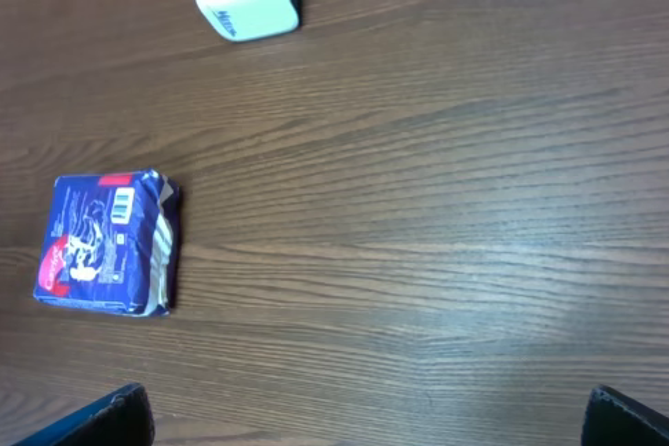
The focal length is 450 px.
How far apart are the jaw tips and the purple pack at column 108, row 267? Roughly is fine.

380 mm

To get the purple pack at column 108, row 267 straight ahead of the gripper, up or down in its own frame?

down

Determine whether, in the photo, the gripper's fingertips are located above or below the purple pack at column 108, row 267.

below

